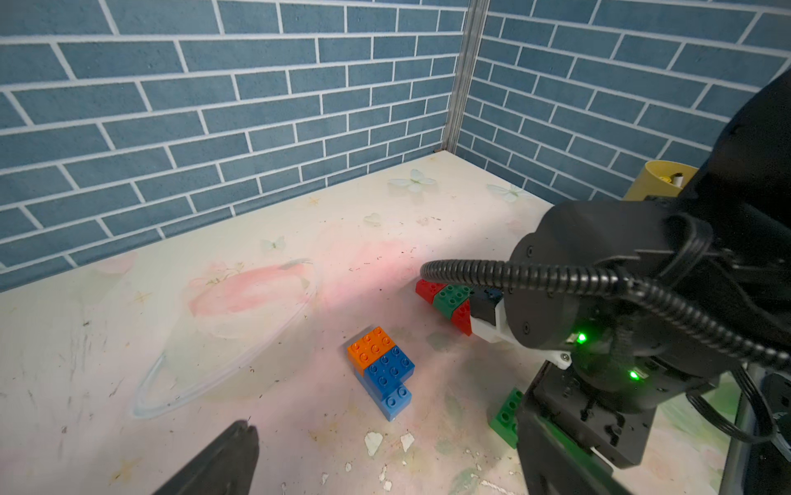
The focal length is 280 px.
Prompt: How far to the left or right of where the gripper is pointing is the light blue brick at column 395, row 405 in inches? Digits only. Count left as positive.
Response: -0.4

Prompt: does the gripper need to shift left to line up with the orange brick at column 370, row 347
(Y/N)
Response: Y

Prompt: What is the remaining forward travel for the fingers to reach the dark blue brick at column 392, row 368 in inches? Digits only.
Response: 6.1

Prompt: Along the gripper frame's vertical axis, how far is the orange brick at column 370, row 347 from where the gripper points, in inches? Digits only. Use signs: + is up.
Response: -5.2

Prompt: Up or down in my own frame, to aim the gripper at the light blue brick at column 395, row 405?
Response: down

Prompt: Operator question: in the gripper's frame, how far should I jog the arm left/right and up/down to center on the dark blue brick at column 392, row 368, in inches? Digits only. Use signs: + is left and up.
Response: (-0.2, -5.4)

